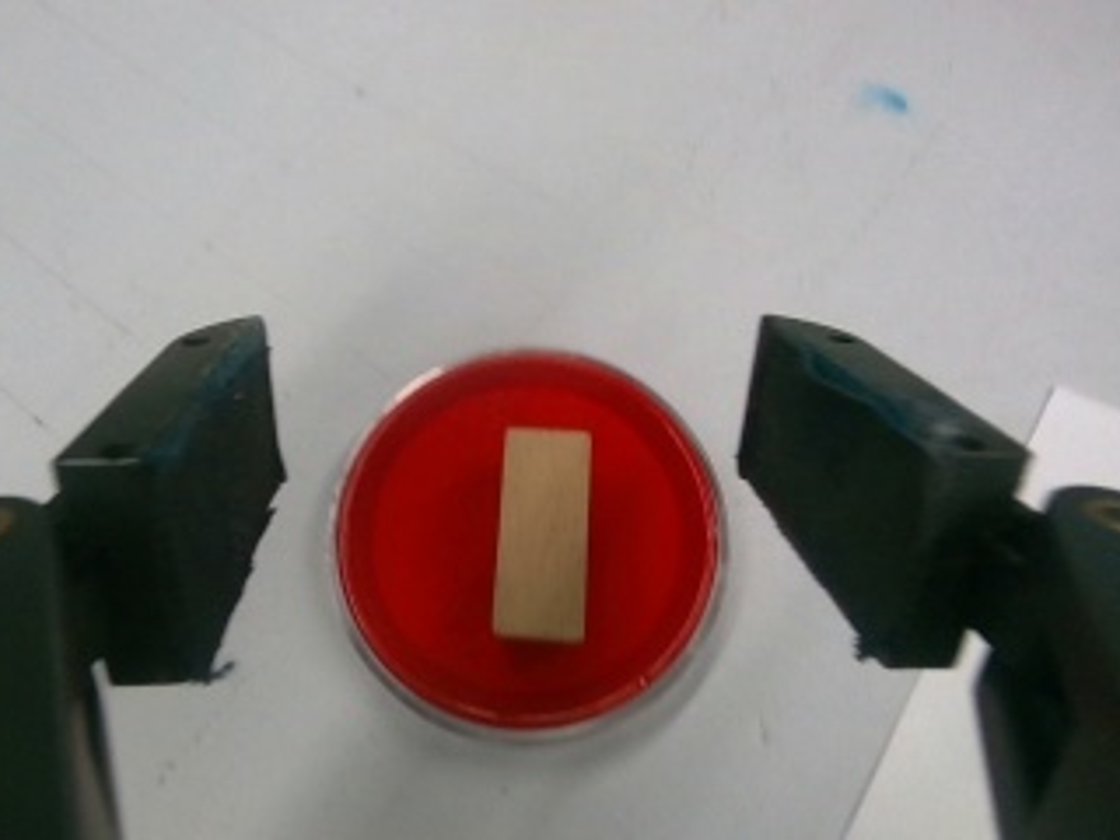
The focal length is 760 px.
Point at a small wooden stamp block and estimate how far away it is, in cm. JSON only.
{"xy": [540, 533], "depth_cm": 12.9}
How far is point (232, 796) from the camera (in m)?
0.15
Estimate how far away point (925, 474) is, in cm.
7.6
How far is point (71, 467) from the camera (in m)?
0.07
